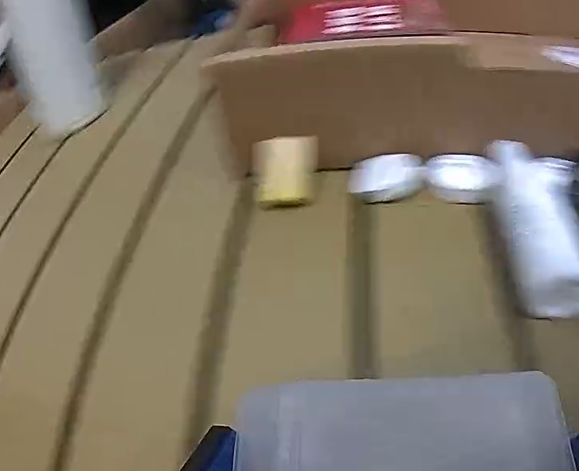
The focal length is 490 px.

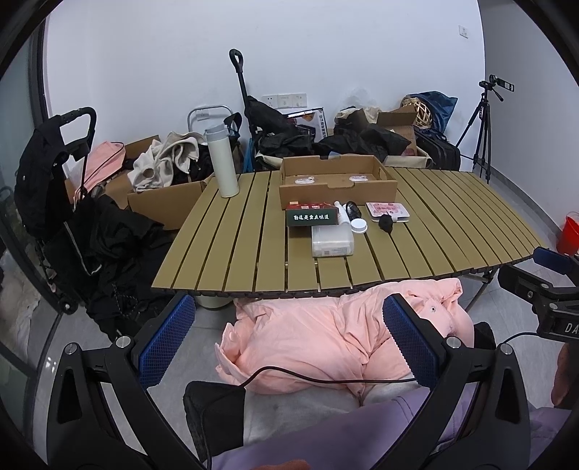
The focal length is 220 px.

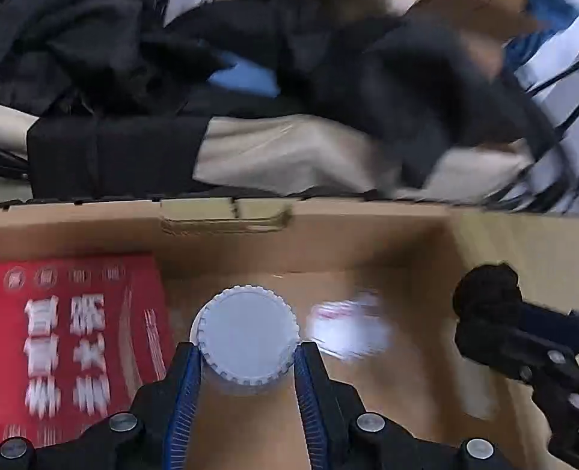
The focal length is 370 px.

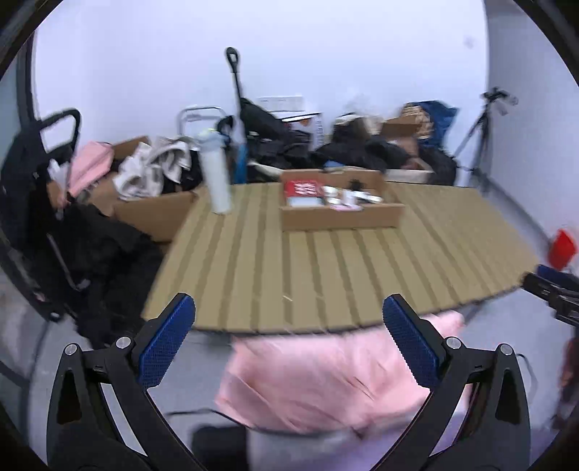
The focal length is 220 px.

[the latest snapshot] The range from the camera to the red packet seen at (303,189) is 0.633 metres.
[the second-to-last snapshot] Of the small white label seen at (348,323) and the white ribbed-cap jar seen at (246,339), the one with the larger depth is the small white label.
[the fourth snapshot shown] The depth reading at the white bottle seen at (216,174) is 0.535 metres.
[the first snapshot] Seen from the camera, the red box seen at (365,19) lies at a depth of 0.332 metres.
